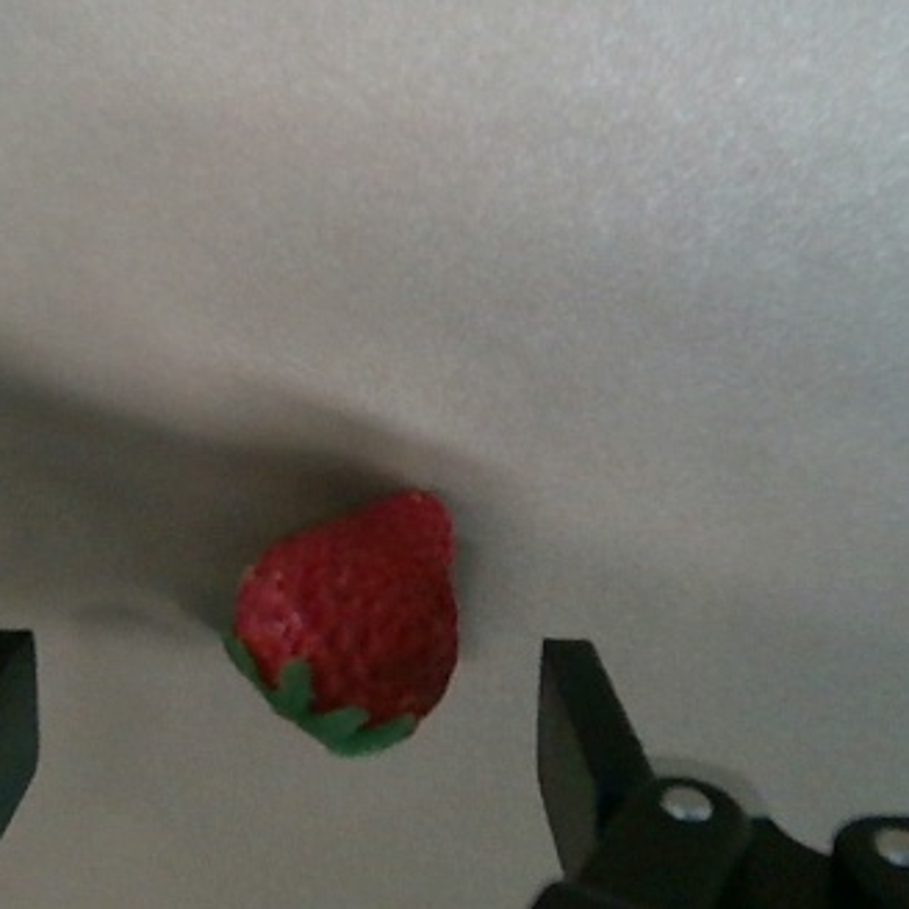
### State the lateral offset of the strawberry with respect to the gripper tips. Measure in cm.
right 0.9 cm

### tell me up or down in the wrist image to point at the strawberry
up

